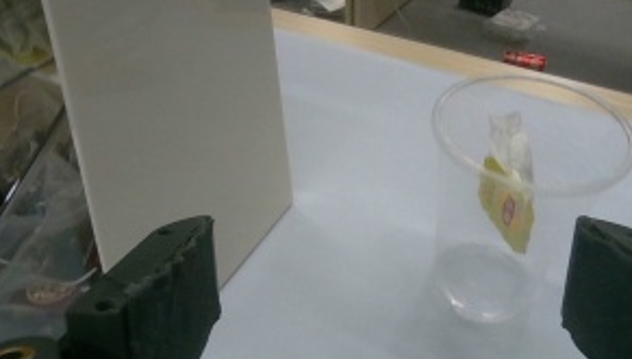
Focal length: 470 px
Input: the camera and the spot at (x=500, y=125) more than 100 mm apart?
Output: Yes.
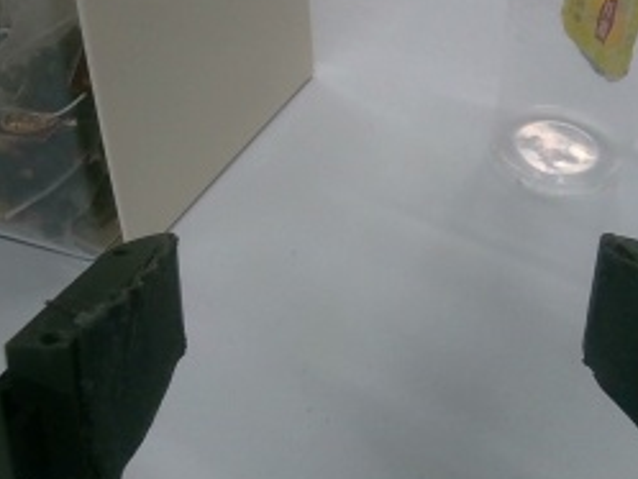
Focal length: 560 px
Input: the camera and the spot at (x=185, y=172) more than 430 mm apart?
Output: No.
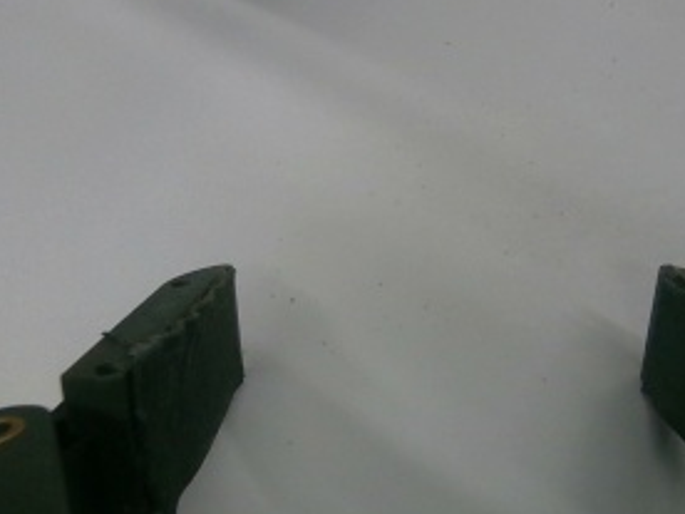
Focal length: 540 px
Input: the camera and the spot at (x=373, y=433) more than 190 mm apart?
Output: No.
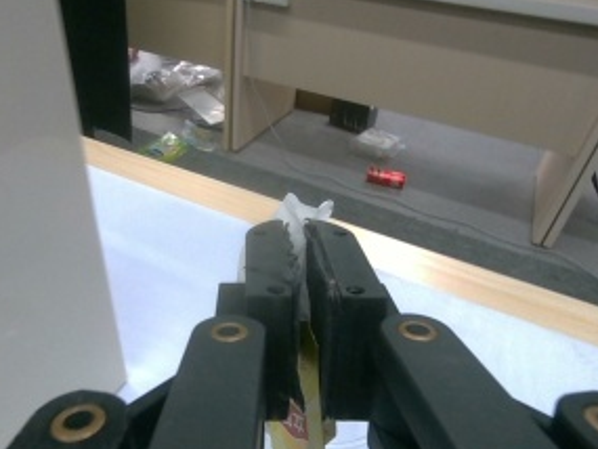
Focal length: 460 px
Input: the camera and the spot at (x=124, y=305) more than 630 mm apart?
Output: No.
